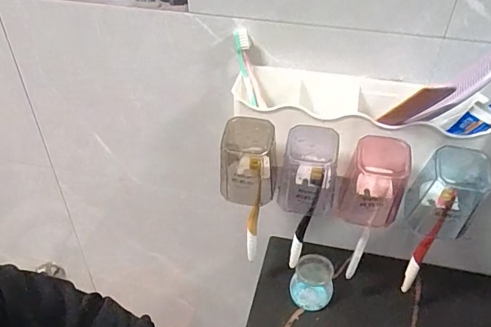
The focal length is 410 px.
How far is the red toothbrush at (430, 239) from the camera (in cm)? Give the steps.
Edge pixels: (452, 189), (401, 292)
Actual span parallel to the image plane ~ 14.4 cm
Span in the image = sqrt((452 - 401)**2 + (292 - 189)**2) = 115 px
Distance = focal length * actual span / span in the image = 410 * 14.4 / 115 = 51.3 cm
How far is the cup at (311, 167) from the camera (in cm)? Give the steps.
Edge pixels: (313, 125), (303, 215)
Actual span parallel to the image plane ~ 10.5 cm
Span in the image = sqrt((313 - 303)**2 + (215 - 125)**2) = 91 px
Distance = focal length * actual span / span in the image = 410 * 10.5 / 91 = 47.3 cm
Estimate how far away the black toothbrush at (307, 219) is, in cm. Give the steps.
Edge pixels: (321, 170), (290, 268)
Actual span parallel to the image plane ~ 13.4 cm
Span in the image = sqrt((321 - 290)**2 + (268 - 170)**2) = 103 px
Distance = focal length * actual span / span in the image = 410 * 13.4 / 103 = 53.3 cm
